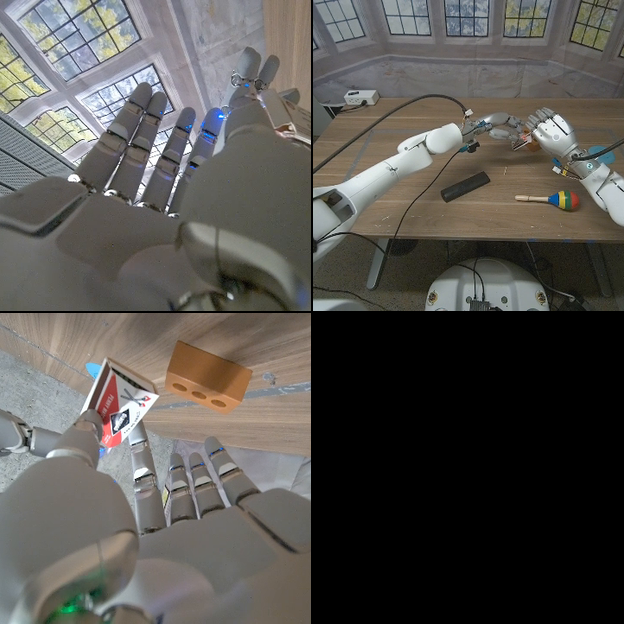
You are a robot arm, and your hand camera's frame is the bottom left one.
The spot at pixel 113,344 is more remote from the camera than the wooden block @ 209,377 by 6.6 centimeters.
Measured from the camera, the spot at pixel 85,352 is 37.4 centimeters away.
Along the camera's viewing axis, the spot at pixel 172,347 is 25.8 centimeters out.
